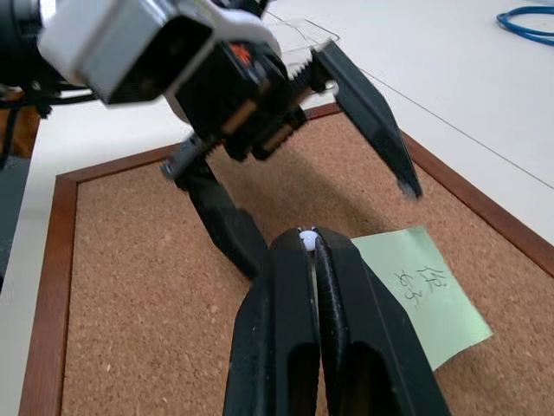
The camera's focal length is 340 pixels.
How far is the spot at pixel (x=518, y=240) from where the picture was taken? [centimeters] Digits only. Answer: 20.5
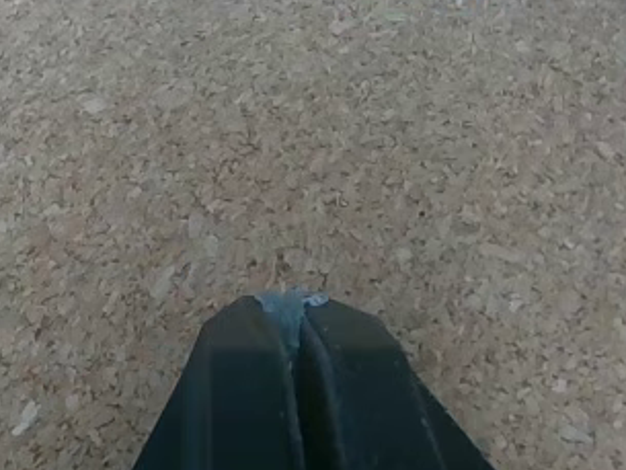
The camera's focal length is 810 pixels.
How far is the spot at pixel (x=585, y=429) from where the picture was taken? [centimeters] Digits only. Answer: 10.0
